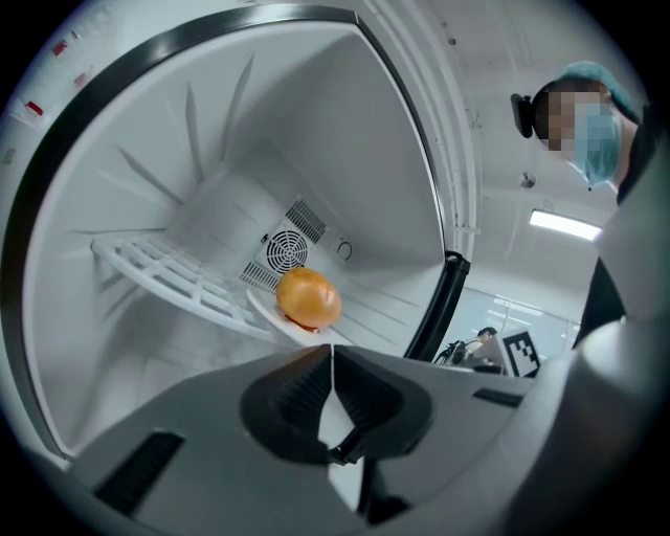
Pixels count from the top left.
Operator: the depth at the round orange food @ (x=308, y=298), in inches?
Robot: 6.0 in.
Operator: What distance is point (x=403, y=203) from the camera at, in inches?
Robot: 8.6 in.
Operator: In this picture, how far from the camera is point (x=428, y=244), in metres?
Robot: 0.261 m.
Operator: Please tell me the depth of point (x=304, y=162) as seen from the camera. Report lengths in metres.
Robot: 0.241 m.
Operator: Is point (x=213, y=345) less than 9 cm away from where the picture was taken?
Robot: No.
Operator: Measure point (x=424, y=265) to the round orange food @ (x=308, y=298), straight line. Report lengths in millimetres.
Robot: 260 mm.
